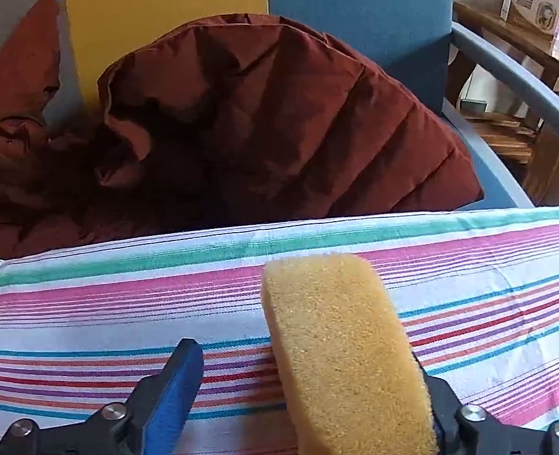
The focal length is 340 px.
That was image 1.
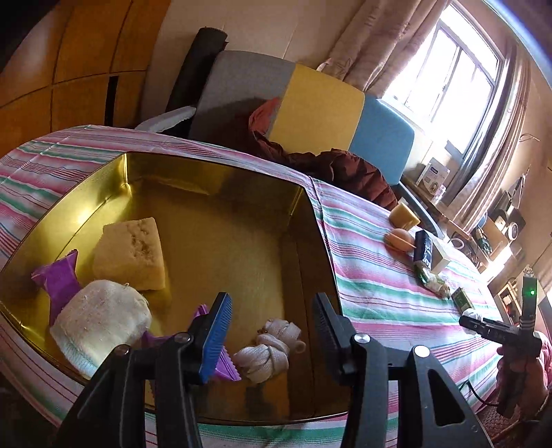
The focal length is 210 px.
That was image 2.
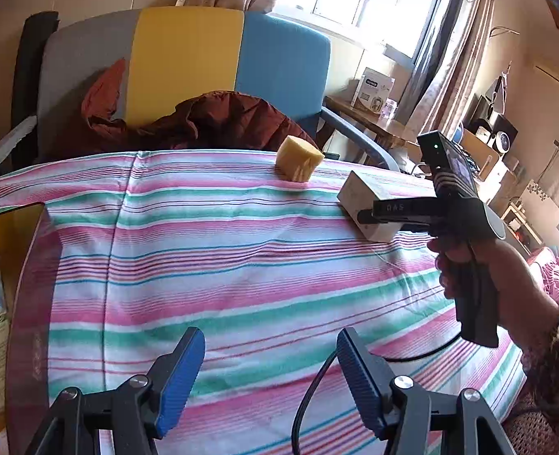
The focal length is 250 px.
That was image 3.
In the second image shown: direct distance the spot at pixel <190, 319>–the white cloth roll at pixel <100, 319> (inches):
3.1
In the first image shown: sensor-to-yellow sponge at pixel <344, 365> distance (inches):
3.1
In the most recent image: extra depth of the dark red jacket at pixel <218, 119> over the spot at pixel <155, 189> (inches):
9.6
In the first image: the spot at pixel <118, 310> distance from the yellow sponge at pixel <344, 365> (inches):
4.7
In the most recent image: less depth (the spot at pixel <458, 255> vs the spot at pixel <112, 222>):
spot at pixel <458, 255>
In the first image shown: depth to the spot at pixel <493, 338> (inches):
5.4
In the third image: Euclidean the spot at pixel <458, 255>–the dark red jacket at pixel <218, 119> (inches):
20.9
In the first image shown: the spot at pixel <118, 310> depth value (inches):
5.9
